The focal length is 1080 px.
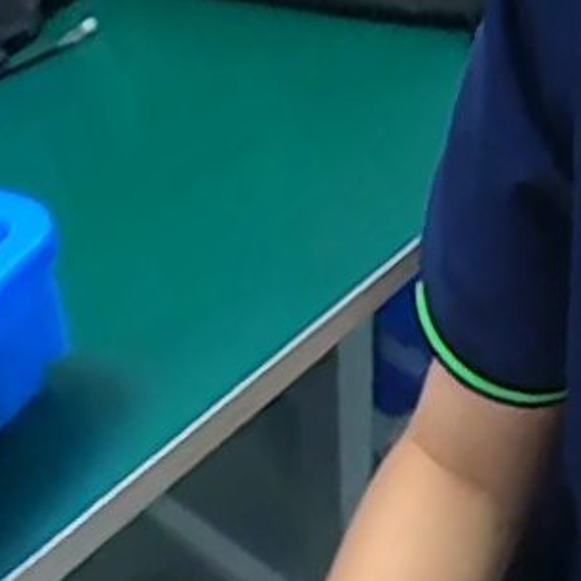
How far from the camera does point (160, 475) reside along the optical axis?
16.04 inches

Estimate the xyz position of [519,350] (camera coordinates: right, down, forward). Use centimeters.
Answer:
(8.1, 2.1, 37.5)

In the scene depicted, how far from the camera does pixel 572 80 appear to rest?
30.3 centimetres

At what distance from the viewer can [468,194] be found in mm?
355

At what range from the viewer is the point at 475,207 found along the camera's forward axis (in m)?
0.354

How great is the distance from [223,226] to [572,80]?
0.491 metres

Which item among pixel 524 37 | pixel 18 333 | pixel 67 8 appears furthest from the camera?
pixel 67 8

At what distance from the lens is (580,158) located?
12.17 inches

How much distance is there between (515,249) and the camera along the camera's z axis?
1.146 ft

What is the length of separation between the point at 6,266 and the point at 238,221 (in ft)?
1.429

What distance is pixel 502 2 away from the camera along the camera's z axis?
0.324 metres

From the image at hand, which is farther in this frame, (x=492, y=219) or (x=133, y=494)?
(x=133, y=494)

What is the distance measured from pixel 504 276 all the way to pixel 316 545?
70.6 centimetres

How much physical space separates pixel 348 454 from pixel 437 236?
1.544 feet

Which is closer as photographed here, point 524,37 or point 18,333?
point 524,37

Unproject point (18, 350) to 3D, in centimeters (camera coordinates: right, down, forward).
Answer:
(-9.8, 2.2, 39.4)

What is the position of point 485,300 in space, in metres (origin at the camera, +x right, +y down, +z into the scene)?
(0.067, 0.004, 0.370)

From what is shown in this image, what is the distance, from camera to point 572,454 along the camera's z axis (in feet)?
1.188

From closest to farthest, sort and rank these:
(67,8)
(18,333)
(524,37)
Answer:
(524,37) < (18,333) < (67,8)

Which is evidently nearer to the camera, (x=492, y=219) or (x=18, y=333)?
(x=492, y=219)

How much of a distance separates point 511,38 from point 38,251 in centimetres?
17.2

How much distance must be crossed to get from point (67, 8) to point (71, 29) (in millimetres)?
40

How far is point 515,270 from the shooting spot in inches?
13.94
